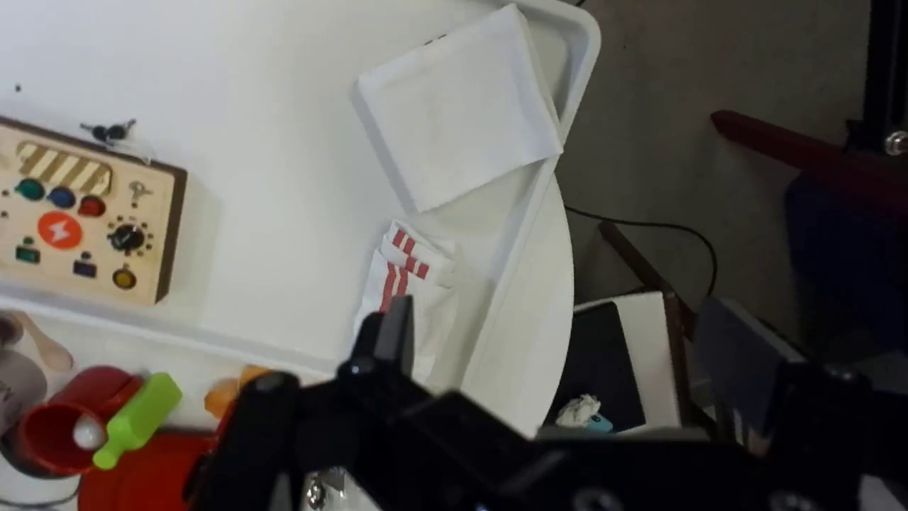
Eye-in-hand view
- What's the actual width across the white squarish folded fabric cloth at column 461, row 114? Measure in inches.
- about 7.0 inches
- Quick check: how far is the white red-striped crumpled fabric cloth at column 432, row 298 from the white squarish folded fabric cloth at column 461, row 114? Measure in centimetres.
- about 19.3 centimetres
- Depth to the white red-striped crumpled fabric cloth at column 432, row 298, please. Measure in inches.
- about 22.0 inches
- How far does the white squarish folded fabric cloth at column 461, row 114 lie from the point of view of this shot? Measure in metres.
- about 0.512 metres
